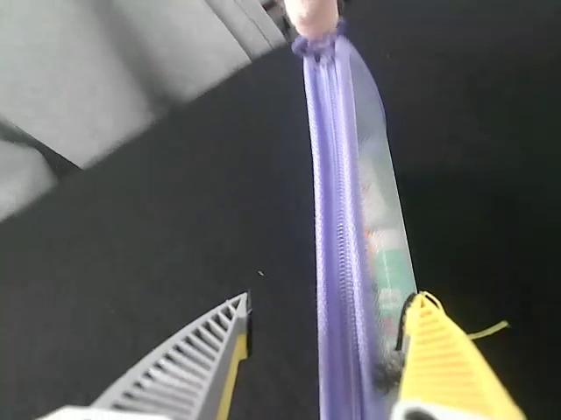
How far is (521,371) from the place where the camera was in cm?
22.8

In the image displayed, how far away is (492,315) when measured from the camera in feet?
0.818

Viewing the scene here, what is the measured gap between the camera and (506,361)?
23.3 cm

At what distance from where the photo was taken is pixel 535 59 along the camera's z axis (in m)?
0.341

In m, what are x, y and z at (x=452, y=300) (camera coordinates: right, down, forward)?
(0.115, 0.060, 0.265)

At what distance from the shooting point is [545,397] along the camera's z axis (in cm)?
21.7

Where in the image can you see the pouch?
(337, 227)

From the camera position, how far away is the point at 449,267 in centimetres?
27.7

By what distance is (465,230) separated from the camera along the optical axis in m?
0.287

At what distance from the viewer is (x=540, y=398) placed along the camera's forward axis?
0.714 feet

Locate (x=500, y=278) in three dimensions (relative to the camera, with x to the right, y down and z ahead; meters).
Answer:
(0.144, 0.044, 0.259)
